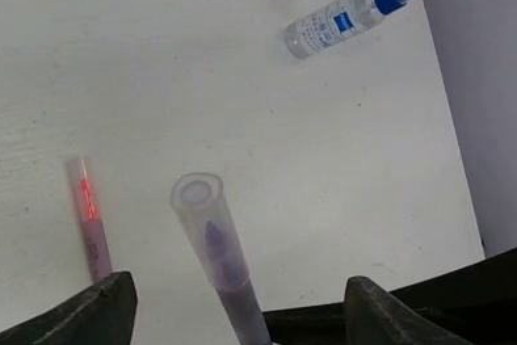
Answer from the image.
With 20 centimeters more along my pointing direction, would I still be short of the marker at [89, 217]?
A: Yes B: No
B

From the wrist camera, does the marker at [89, 217] show up left or right of the gripper?
A: right B: left
B

